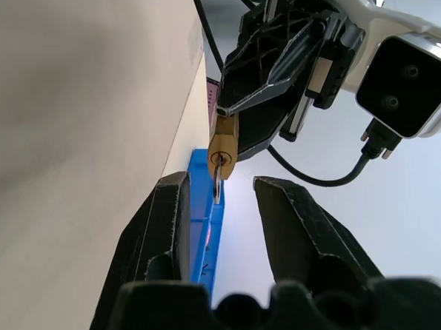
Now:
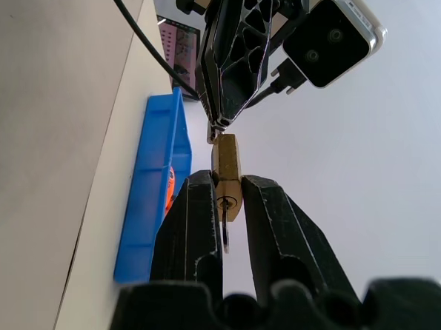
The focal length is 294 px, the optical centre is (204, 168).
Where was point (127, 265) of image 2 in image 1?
hidden
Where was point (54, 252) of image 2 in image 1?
hidden
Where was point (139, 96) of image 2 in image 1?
[186, 149]
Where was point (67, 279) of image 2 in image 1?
hidden
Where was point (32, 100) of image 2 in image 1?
[116, 153]
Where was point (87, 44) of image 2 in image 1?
[157, 105]
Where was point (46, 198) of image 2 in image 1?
[111, 240]
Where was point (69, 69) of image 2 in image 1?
[142, 126]
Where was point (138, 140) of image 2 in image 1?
hidden
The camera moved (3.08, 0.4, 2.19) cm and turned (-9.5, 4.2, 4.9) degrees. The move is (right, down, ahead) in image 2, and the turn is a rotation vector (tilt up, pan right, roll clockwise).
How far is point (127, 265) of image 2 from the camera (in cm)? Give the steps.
Same point in image 1: hidden, so can't triangulate
Estimated depth ≈ 37.9 cm
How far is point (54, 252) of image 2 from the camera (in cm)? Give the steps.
Same point in image 1: hidden, so can't triangulate
Estimated depth ≈ 24.8 cm
